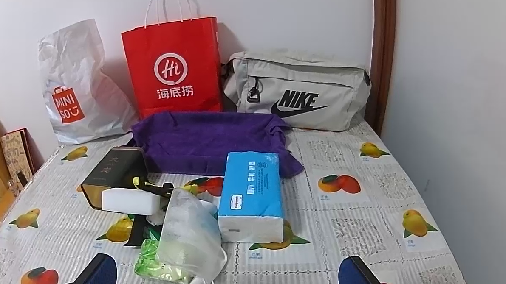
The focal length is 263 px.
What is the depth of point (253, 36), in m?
0.662
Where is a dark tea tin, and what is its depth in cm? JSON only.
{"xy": [110, 173], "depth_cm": 42.5}
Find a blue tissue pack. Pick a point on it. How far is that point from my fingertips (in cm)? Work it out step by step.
Where the fingertips would meet: at (230, 253), depth: about 12.9 cm
Blue tissue pack: at (251, 196), depth: about 36.3 cm
Forward = object depth - fingertip depth = 36.3 - 12.9 = 23.4 cm
Right of the fingertips: about 3.2 cm
Down from the fingertips: about -1.5 cm
Total distance = sqrt(forward^2 + right^2 + down^2) = sqrt(23.4^2 + 3.2^2 + (-1.5)^2) = 23.7 cm
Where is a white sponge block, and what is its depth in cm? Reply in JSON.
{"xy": [131, 201], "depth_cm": 36.0}
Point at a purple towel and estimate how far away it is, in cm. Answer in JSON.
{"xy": [210, 139], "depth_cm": 60.6}
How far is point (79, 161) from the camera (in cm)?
58.8
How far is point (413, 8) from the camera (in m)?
0.447
